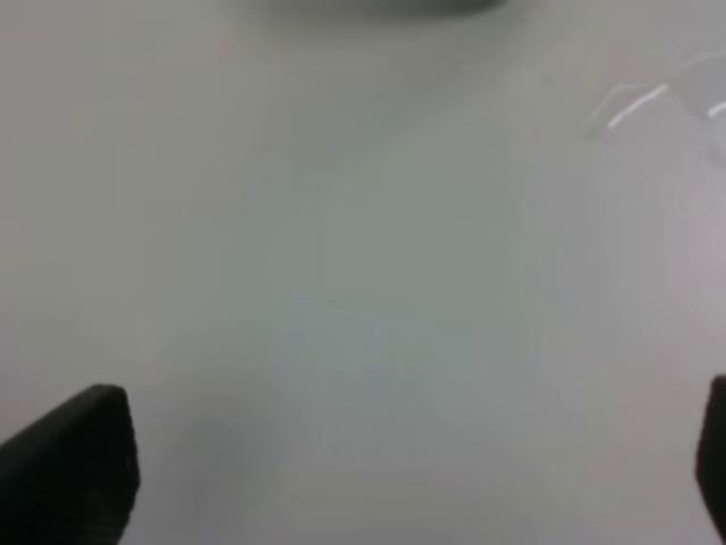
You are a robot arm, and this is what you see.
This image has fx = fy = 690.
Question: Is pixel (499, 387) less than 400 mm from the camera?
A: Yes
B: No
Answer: A: Yes

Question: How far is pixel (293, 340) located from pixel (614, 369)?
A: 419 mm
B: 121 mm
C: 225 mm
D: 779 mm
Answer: B: 121 mm

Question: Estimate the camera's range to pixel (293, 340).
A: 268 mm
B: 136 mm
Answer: A: 268 mm

